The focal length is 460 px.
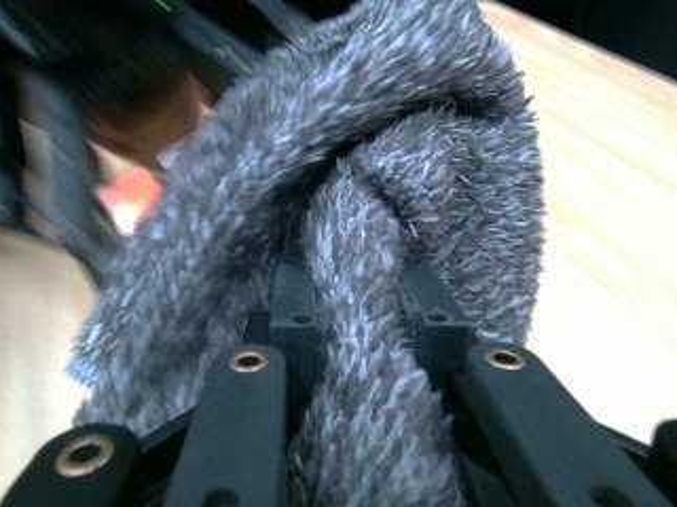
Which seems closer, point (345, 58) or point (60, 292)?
point (345, 58)

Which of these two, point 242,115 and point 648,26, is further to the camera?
point 648,26

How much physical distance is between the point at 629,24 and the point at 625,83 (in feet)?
2.916

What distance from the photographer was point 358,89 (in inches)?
3.35

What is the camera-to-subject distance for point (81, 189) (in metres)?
0.120

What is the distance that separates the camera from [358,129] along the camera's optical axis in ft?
0.286

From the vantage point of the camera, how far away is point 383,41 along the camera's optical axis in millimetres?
87

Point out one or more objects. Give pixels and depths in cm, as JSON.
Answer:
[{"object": "grey fuzzy cloth", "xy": [371, 212], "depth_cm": 8.8}]

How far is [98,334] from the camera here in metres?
0.079

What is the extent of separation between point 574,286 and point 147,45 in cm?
24.9

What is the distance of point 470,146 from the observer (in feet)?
0.313

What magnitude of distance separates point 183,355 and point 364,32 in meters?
0.070

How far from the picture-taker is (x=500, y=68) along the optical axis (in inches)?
3.63

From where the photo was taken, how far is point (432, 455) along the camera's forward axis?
0.068 m

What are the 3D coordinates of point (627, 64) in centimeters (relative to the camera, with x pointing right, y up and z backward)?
(28.8, 18.9, -47.5)

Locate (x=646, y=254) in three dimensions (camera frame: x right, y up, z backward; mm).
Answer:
(187, -1, -291)

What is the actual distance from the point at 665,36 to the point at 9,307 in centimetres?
137.7

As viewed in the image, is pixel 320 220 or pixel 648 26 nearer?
pixel 320 220
